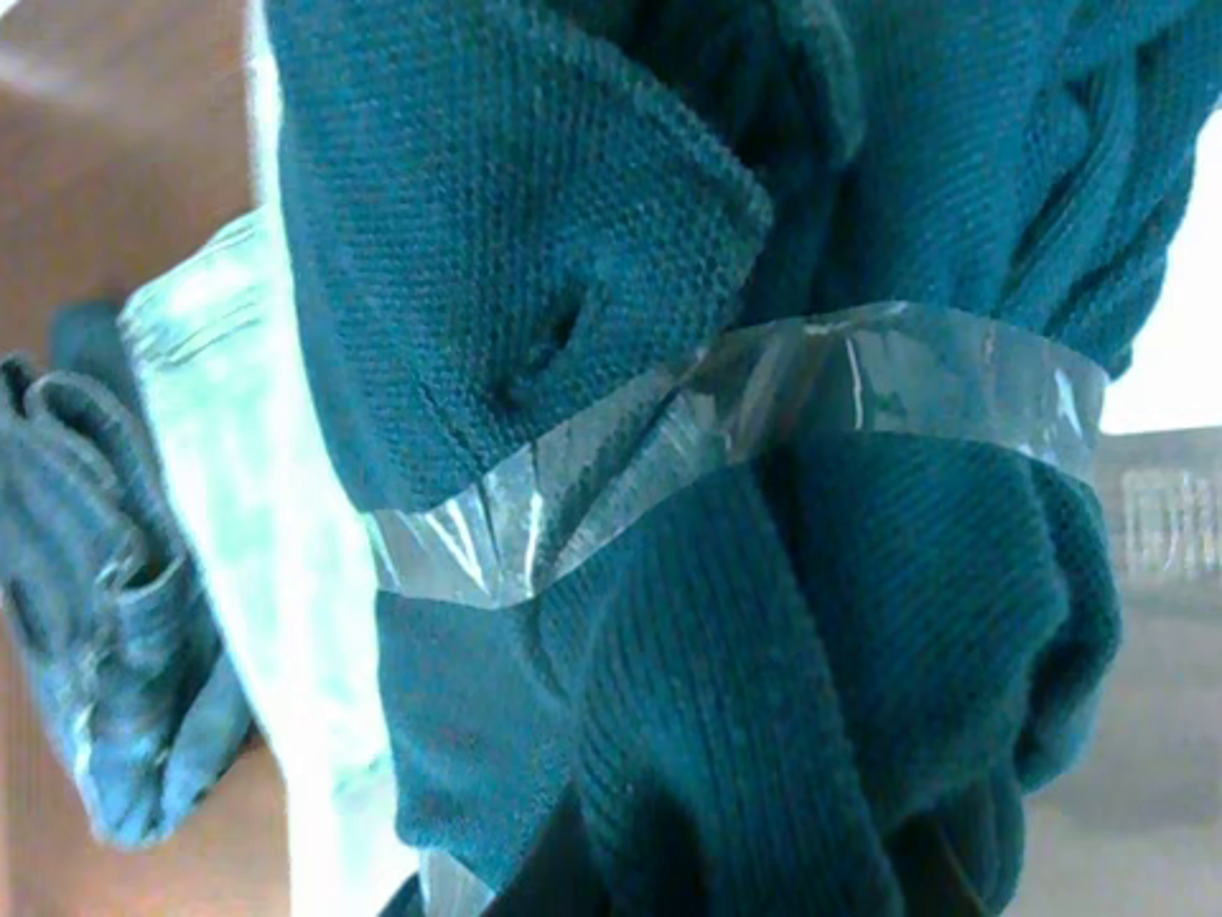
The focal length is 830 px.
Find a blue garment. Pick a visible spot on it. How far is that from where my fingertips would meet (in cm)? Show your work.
Where the fingertips would meet: at (685, 759), depth: about 9.5 cm
Blue garment: at (131, 678), depth: about 38.1 cm
Ahead = object depth - fingertip depth = 38.1 - 9.5 = 28.6 cm
Right of the fingertips: about -25.9 cm
Down from the fingertips: about 6.9 cm
Distance = sqrt(ahead^2 + right^2 + down^2) = sqrt(28.6^2 + (-25.9)^2 + 6.9^2) = 39.2 cm
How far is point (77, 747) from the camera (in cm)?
41.4
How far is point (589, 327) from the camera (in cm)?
8.4
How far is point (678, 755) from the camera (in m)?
0.063
